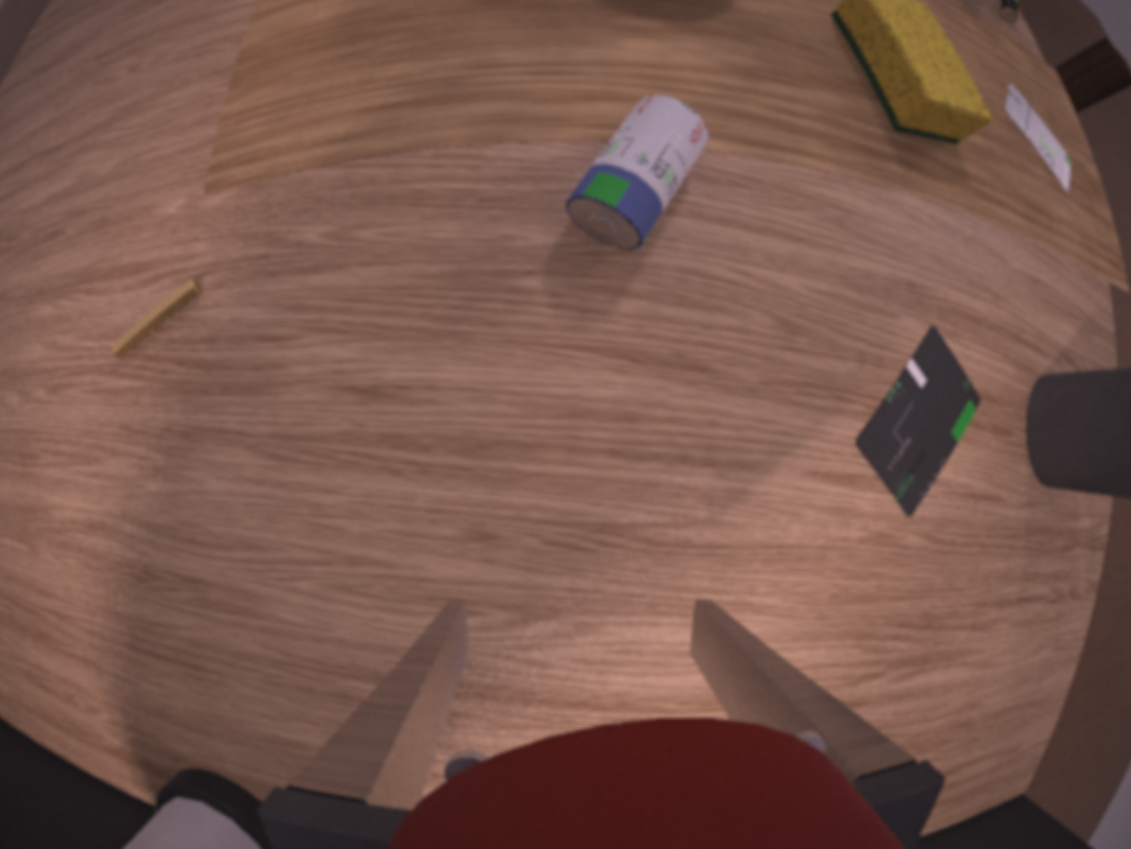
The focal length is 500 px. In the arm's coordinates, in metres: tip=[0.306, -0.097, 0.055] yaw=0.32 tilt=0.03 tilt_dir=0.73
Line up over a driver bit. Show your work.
Driver bit: pixel (157, 317)
Going straight down, the gripper lands at: (564, 568)
Error right in the picture: about -0.190 m
Error up in the picture: about 0.111 m
Picture right, in the arm's axes = (cos(yaw), sin(yaw)) = (cos(0.32), sin(0.32)) = (0.949, 0.315)
Picture up, in the arm's axes = (-sin(yaw), cos(yaw)) = (-0.315, 0.949)
Move = error right * picture right + error up * picture up = -0.190 * (0.949, 0.315) + 0.111 * (-0.315, 0.949) = (-0.215, 0.045) m
New position = tip + move = (0.306, -0.097) + (-0.215, 0.045) = (0.091, -0.052) m
Length of the move = sqrt((-0.215)^2 + 0.045^2) = 0.220 m
Lined up already (within 0.02 m)? 0.220 >= 0.02, so no
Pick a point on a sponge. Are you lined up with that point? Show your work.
Sponge: pixel (903, 72)
Going straight down, the gripper lands at: (564, 568)
Error right in the picture: about 0.179 m
Error up in the picture: about 0.258 m
Picture right, in the arm's axes = (cos(yaw), sin(yaw)) = (cos(0.32), sin(0.32)) = (0.949, 0.315)
Picture up, in the arm's axes = (-sin(yaw), cos(yaw)) = (-0.315, 0.949)
Move = error right * picture right + error up * picture up = 0.179 * (0.949, 0.315) + 0.258 * (-0.315, 0.949) = (0.089, 0.301) m
New position = tip + move = (0.306, -0.097) + (0.089, 0.301) = (0.395, 0.204) m
Length of the move = sqrt(0.089^2 + 0.301^2) = 0.314 m
Lined up (within 0.02 m)? 0.314 >= 0.02, so no
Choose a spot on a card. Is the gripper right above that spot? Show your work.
Card: pixel (920, 422)
Going straight down, the gripper lands at: (564, 568)
Error right in the picture: about 0.176 m
Error up in the picture: about 0.066 m
Picture right, in the arm's axes = (cos(yaw), sin(yaw)) = (cos(0.32), sin(0.32)) = (0.949, 0.315)
Picture up, in the arm's axes = (-sin(yaw), cos(yaw)) = (-0.315, 0.949)
Move = error right * picture right + error up * picture up = 0.176 * (0.949, 0.315) + 0.066 * (-0.315, 0.949) = (0.146, 0.118) m
New position = tip + move = (0.306, -0.097) + (0.146, 0.118) = (0.452, 0.021) m
Length of the move = sqrt(0.146^2 + 0.118^2) = 0.188 m
Lined up (within 0.02 m)? 0.188 >= 0.02, so no
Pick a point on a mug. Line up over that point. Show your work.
Mug: pixel (1086, 432)
Going straight down, the gripper lands at: (564, 568)
Error right in the picture: about 0.279 m
Error up in the picture: about 0.069 m
Picture right, in the arm's axes = (cos(yaw), sin(yaw)) = (cos(0.32), sin(0.32)) = (0.949, 0.315)
Picture up, in the arm's axes = (-sin(yaw), cos(yaw)) = (-0.315, 0.949)
Move = error right * picture right + error up * picture up = 0.279 * (0.949, 0.315) + 0.069 * (-0.315, 0.949) = (0.243, 0.153) m
New position = tip + move = (0.306, -0.097) + (0.243, 0.153) = (0.549, 0.056) m
Length of the move = sqrt(0.243^2 + 0.153^2) = 0.287 m
Lined up already (within 0.02 m)? 0.287 >= 0.02, so no
